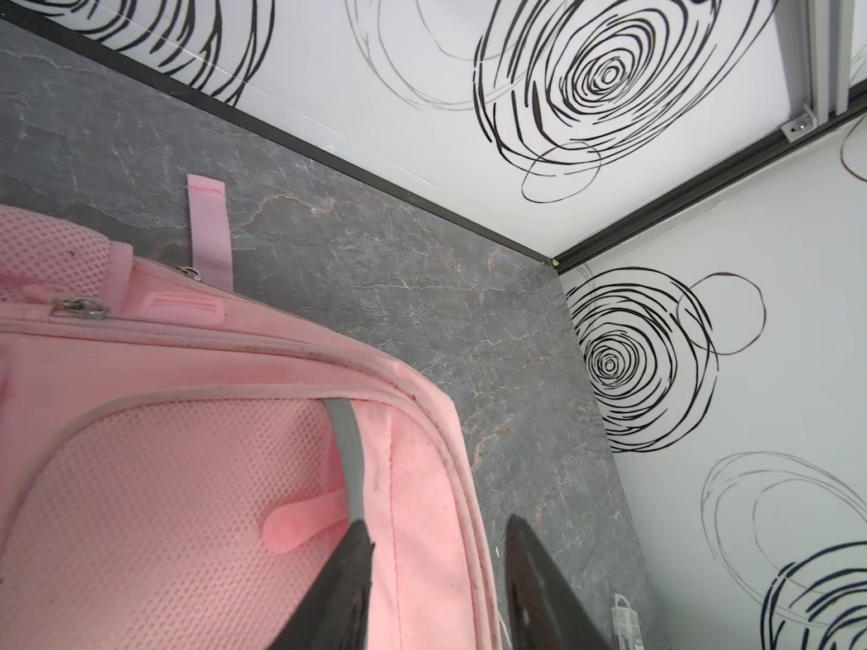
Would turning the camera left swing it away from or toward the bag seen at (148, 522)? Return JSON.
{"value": "toward"}
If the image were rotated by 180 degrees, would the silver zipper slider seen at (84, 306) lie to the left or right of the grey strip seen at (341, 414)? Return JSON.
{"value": "right"}
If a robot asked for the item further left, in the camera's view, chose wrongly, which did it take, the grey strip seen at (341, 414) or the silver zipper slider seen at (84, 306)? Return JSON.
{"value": "the grey strip"}
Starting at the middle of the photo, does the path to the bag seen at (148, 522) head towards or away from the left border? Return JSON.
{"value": "towards"}
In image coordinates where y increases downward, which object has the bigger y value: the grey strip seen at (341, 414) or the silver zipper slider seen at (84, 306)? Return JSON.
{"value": "the grey strip"}
